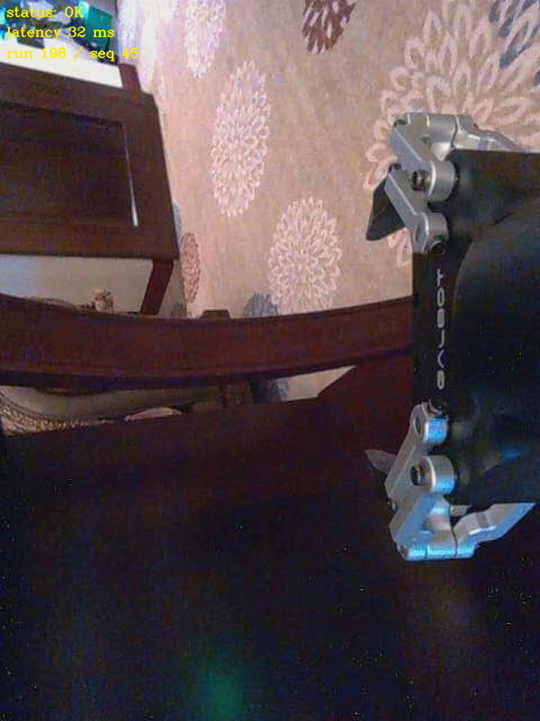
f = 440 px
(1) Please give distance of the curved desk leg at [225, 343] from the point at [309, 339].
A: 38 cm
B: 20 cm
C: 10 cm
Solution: C
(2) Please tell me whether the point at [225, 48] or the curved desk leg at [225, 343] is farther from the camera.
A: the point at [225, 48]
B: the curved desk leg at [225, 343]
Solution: A
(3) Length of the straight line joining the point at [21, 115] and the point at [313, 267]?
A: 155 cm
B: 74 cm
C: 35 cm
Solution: A
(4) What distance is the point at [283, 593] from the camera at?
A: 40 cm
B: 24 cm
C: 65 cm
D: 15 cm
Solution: C
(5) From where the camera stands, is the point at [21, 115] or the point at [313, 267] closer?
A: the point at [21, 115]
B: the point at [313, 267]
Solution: B
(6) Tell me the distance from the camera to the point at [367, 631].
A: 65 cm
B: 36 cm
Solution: A
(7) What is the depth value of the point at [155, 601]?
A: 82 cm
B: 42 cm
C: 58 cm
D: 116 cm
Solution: C
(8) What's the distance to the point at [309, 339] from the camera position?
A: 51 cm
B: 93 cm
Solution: A
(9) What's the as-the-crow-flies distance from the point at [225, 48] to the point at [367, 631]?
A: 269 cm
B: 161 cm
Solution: B
